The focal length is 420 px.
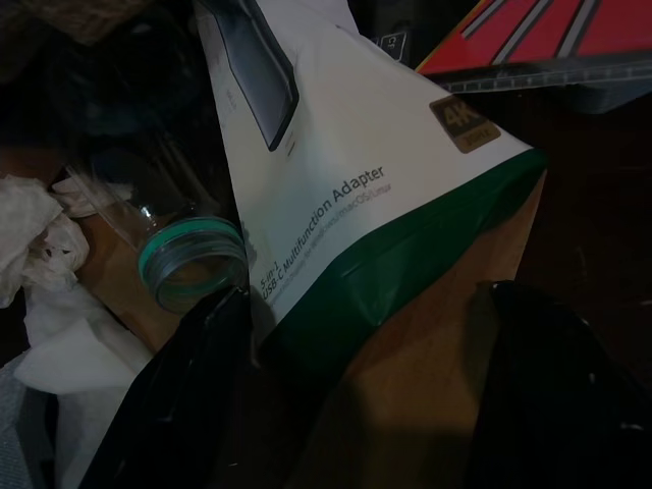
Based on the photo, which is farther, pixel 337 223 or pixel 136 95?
pixel 136 95

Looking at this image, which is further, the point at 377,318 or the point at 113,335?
the point at 113,335

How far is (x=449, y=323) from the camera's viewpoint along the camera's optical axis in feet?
0.366

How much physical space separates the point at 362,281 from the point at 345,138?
0.114 ft

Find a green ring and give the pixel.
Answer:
(195,265)

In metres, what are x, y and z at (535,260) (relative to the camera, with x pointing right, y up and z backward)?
(0.056, -0.005, -0.115)

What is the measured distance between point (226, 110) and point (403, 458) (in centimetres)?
11.6

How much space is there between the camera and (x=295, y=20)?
113 millimetres

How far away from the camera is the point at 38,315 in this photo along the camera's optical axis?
138mm

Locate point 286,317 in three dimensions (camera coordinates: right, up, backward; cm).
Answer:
(-1.0, -1.7, -9.4)

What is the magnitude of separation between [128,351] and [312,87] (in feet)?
0.296

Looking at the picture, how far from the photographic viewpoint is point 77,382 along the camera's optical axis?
114 millimetres

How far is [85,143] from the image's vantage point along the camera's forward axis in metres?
0.136

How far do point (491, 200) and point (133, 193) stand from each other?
106 mm

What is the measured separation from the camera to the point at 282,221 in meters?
0.103

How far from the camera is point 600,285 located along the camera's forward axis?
110mm

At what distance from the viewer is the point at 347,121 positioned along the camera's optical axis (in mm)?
97
